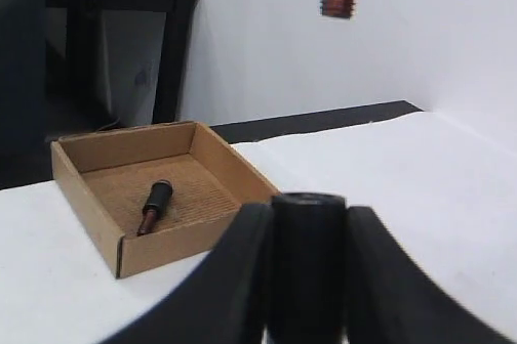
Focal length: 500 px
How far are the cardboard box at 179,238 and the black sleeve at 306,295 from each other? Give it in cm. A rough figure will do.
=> 32 centimetres.
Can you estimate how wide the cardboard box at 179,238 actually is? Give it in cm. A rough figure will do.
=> 16 centimetres.
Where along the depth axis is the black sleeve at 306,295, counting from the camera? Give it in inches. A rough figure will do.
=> 4 inches.
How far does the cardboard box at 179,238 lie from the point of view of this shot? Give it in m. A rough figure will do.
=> 0.41 metres.
